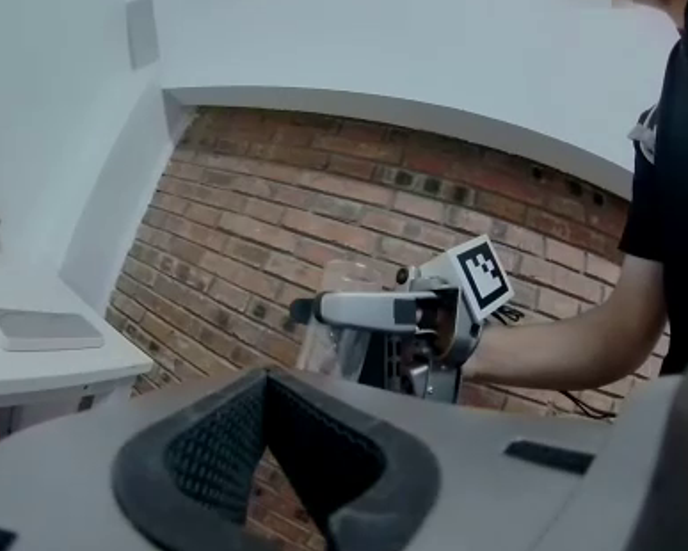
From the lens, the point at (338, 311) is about 19.9 cm away.
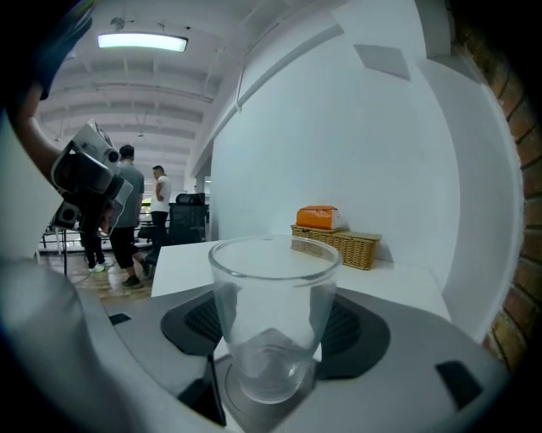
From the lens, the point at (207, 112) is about 226.6 cm away.
